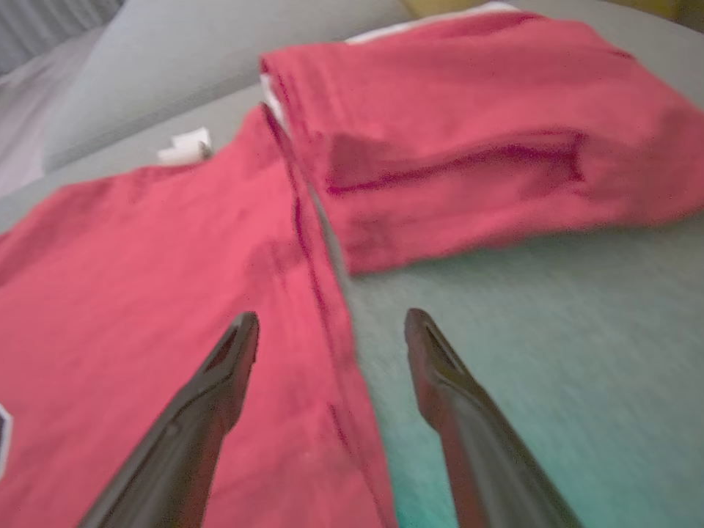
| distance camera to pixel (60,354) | 14.9 centimetres. |
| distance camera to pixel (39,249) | 19.4 centimetres. |
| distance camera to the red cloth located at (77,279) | 17.7 centimetres. |
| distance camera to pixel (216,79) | 44.0 centimetres. |
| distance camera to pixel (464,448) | 6.5 centimetres. |
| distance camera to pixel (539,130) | 12.3 centimetres. |
